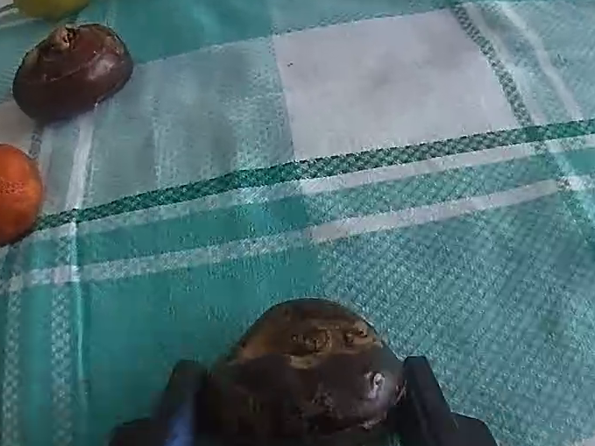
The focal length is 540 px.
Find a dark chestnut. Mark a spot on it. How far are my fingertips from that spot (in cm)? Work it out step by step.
Where the fingertips would meet: at (302, 385), depth ≈ 12.9 cm
Dark chestnut: at (304, 379), depth ≈ 10.1 cm
Forward = object depth - fingertip depth = 10.1 - 12.9 = -2.8 cm
Right of the fingertips ≈ 0.0 cm
Down from the fingertips ≈ -0.9 cm
Distance = sqrt(forward^2 + right^2 + down^2) = sqrt((-2.8)^2 + 0.0^2 + (-0.9)^2) = 2.9 cm
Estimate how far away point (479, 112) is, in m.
0.172
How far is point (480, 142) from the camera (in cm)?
16.5
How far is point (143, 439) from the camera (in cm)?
8.9
